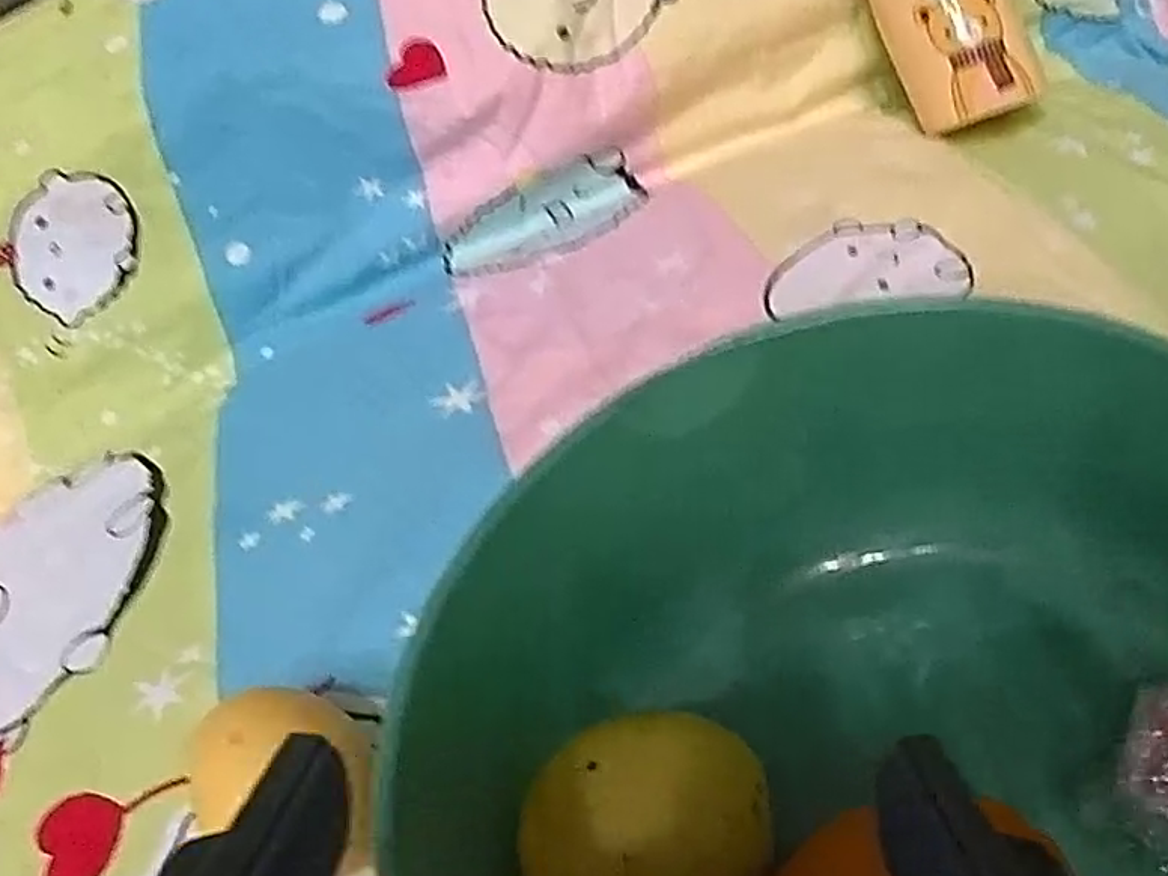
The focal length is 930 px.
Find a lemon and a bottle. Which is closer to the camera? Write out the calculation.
Lemon: pixel (649, 816), depth: about 17.6 cm
Bottle: pixel (959, 48), depth: about 36.3 cm
Compare the depths: 17.6 < 36.3
Answer: lemon
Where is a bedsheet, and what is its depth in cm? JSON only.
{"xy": [106, 389], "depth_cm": 42.0}
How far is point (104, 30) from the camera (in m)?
0.364
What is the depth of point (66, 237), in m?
0.385
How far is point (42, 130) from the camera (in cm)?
36.1
